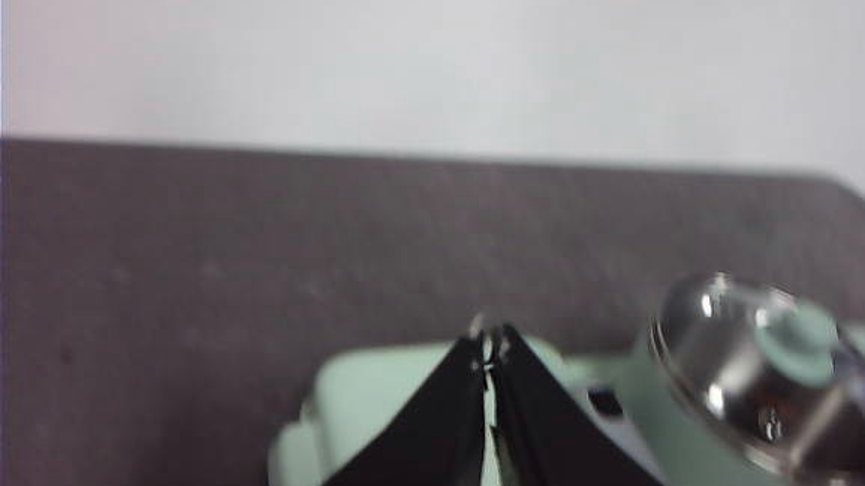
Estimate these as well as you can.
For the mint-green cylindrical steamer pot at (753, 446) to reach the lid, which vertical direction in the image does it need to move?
up

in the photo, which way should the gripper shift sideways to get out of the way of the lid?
left

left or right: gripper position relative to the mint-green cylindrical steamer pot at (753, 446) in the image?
left

